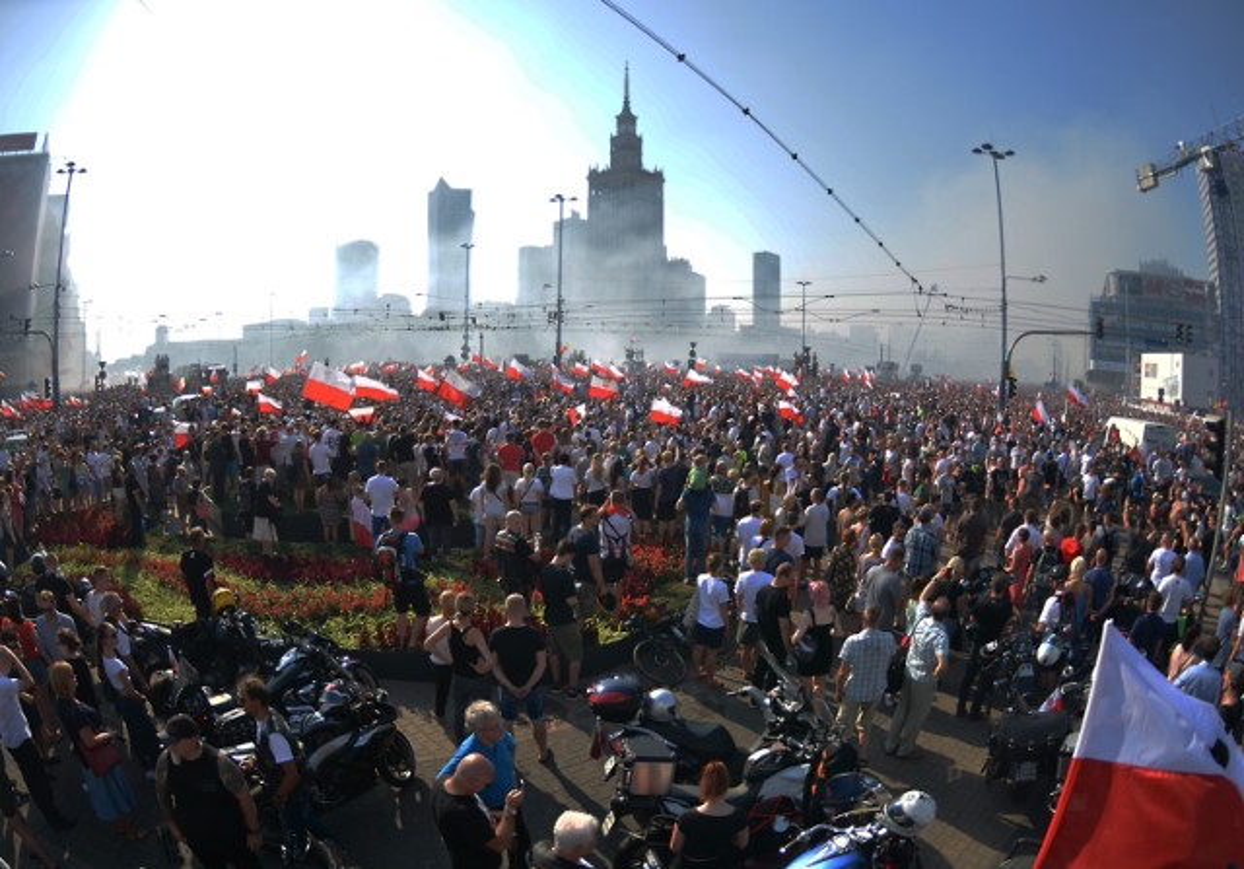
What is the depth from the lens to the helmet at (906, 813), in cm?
556.2
